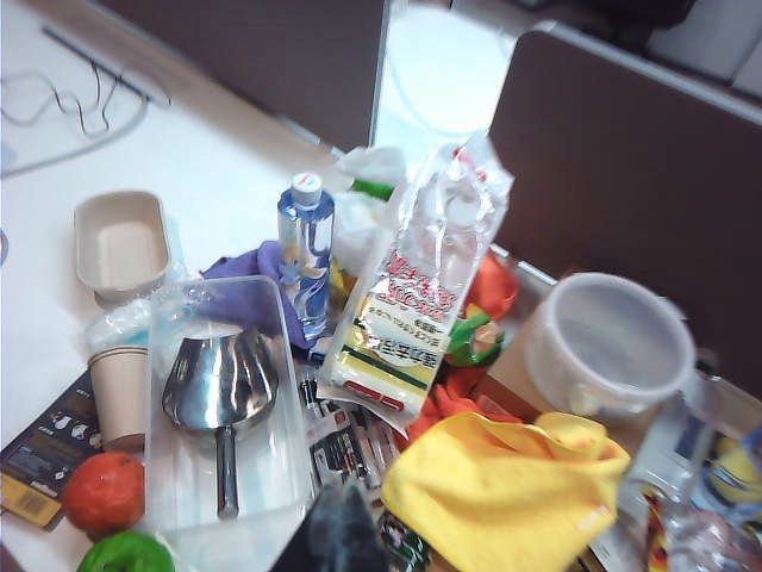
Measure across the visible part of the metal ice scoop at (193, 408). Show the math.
Real span ≈ 9.8 cm
Endpoints: (162, 398), (246, 426)
Span in pixels = √((246 − 162)² + (426 − 398)²) = 89 px
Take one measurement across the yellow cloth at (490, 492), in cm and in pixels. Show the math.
Real span ≈ 22.1 cm
Endpoints: (382, 492), (616, 492)
Span in pixels = 616 − 382 = 234 px
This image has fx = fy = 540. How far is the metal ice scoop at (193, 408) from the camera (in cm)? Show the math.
Distance from the camera = focal length × real span / span in pixels = 540 × 9.8 / 89 = 59.5 cm
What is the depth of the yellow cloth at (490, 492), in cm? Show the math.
Distance from the camera = focal length × real span / span in pixels = 540 × 22.1 / 234 = 51.0 cm
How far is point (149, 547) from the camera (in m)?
0.475
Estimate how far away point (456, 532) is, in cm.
51.2
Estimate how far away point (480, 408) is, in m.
0.625
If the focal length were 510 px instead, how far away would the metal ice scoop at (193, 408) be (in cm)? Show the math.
Distance from the camera = focal length × real span / span in pixels = 510 × 9.8 / 89 = 56.2 cm
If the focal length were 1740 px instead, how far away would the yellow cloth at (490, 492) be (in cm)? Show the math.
Distance from the camera = focal length × real span / span in pixels = 1740 × 22.1 / 234 = 164.3 cm
